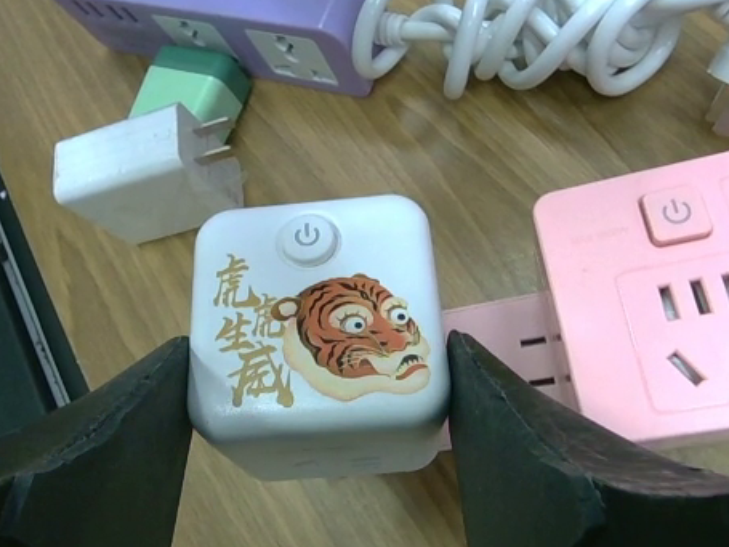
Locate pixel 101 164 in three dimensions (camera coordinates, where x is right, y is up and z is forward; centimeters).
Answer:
(-9.9, 4.1, 23.5)

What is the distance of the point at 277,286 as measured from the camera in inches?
5.55

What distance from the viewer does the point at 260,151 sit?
0.28 m

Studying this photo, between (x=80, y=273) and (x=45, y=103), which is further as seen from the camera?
(x=45, y=103)

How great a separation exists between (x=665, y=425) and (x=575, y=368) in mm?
21

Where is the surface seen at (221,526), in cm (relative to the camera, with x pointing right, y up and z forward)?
(-5.4, -9.6, 23.9)

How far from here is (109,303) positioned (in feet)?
0.93

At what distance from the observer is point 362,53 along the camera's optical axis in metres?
0.24

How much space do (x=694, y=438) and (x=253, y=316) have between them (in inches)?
3.79

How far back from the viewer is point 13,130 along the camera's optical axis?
33.3 cm

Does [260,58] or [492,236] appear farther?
[260,58]

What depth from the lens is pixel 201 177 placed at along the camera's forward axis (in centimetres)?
24.2

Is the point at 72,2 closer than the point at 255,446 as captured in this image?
No

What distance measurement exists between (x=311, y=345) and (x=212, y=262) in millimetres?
32

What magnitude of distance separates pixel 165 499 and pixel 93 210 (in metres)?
0.16

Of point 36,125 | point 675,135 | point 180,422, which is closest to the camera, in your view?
point 180,422

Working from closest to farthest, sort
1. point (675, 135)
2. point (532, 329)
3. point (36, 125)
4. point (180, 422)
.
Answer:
point (180, 422) → point (532, 329) → point (675, 135) → point (36, 125)

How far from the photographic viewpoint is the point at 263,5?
0.24 m

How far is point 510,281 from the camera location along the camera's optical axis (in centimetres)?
23.7

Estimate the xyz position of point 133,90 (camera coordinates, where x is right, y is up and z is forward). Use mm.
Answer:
(-118, 93, 318)

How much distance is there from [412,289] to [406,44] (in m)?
0.15

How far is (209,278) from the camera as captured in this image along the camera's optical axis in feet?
0.47

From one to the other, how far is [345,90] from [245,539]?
7.39 inches
